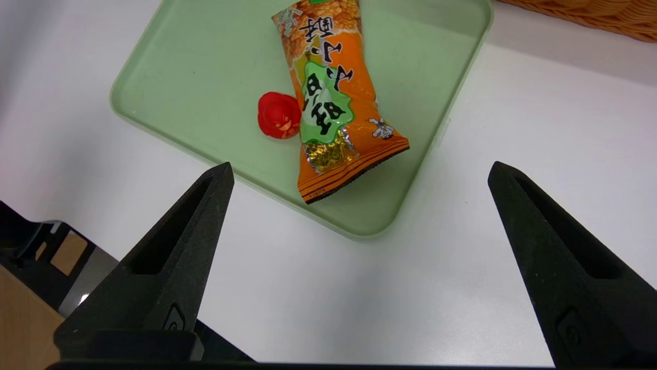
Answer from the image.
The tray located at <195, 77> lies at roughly 394 millimeters from the camera.
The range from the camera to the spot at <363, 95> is 298 millimeters.
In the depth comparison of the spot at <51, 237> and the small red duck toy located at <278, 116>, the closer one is the small red duck toy located at <278, 116>.
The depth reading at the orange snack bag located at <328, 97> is 282 millimeters.
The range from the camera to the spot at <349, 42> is 300 millimeters.
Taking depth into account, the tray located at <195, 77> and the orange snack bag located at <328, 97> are 202 millimeters apart.
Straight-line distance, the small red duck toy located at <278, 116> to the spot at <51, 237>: 487 millimeters.
